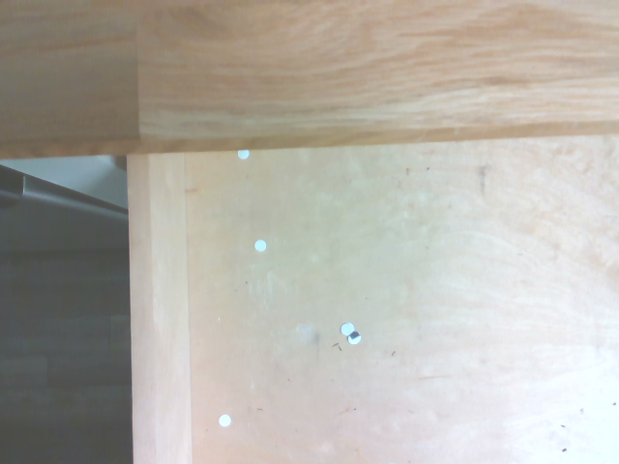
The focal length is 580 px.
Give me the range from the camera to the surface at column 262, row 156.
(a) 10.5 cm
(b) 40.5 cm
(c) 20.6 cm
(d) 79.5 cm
(b)
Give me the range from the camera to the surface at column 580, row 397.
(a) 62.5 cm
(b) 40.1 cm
(b)
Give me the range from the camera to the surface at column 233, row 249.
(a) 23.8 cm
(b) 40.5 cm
(b)
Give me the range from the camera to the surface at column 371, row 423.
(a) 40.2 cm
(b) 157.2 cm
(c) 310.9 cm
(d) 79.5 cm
(a)
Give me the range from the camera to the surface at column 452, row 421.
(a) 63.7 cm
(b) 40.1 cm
(b)
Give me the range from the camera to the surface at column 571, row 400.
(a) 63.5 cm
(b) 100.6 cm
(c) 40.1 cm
(c)
